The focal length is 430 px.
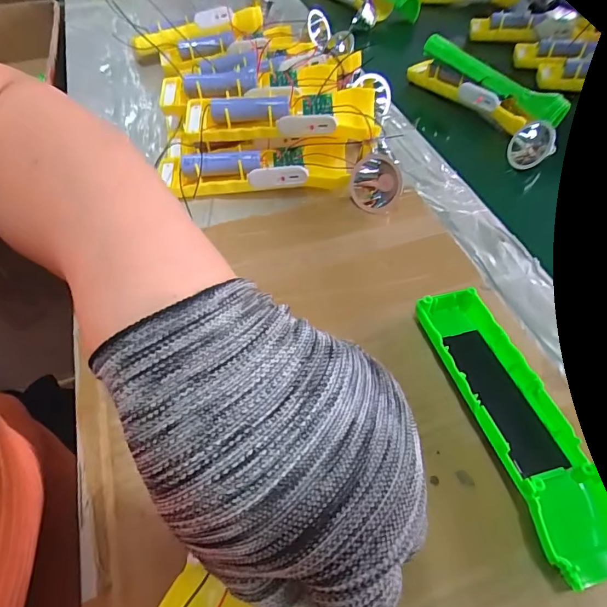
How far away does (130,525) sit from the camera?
0.214m

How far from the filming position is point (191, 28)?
0.491 meters

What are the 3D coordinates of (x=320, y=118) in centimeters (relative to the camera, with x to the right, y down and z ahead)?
(1.3, -14.8, 34.0)

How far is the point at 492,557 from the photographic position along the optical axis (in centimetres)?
20.4

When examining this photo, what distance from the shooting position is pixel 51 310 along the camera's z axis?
58.3 cm

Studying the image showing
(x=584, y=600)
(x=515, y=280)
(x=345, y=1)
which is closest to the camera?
(x=584, y=600)

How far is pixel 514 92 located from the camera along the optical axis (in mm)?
429

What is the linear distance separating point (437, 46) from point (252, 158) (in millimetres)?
258

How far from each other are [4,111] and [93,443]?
18.1cm

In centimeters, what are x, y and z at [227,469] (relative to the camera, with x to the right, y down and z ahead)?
(-2.1, 4.5, 11.6)

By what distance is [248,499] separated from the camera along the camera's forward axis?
11.4 centimetres

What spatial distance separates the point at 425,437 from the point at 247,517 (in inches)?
5.97

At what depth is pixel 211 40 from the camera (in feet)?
1.593

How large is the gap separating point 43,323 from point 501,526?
604 millimetres

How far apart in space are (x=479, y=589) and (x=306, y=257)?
21.8 centimetres

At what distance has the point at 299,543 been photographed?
112 mm

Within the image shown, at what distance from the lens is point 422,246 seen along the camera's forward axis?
330mm

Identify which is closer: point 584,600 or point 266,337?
point 266,337

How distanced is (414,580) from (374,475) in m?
0.117

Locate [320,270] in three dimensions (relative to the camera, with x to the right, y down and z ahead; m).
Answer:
(0.012, -0.024, 0.311)

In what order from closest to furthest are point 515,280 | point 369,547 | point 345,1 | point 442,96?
point 369,547 < point 515,280 < point 442,96 < point 345,1

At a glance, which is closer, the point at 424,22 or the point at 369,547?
the point at 369,547
